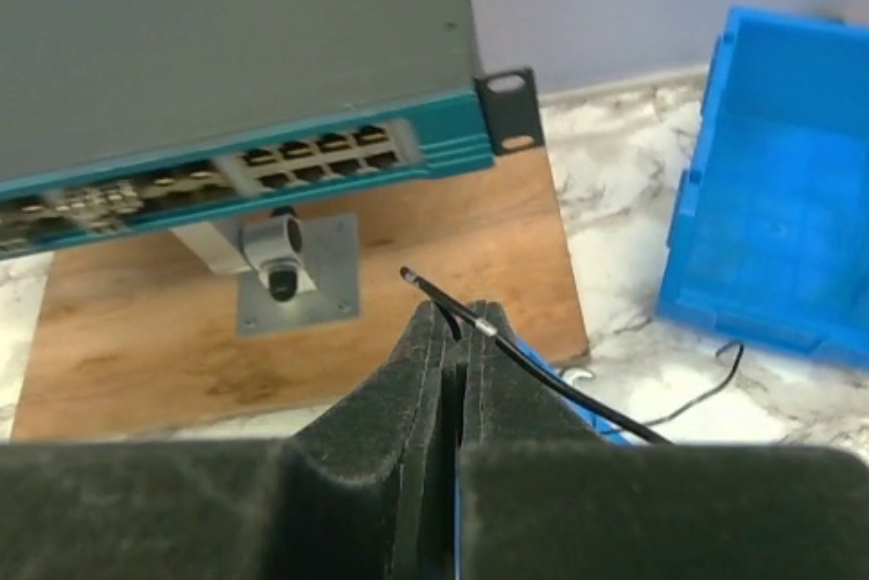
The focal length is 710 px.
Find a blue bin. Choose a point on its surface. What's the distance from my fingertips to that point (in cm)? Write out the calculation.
Where the fingertips would meet: pixel (464, 319), depth ≈ 14.9 cm
Blue bin: pixel (801, 218), depth ≈ 57.0 cm
Ahead = object depth − fingertip depth = 57.0 − 14.9 = 42.1 cm
Right of the fingertips ≈ 25.6 cm
Down from the fingertips ≈ -2.6 cm
Straight-line distance = √(ahead² + right² + down²) = √(42.1² + 25.6² + (-2.6)²) = 49.3 cm
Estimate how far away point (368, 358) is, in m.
0.530
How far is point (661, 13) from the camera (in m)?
0.625
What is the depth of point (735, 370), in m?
0.512
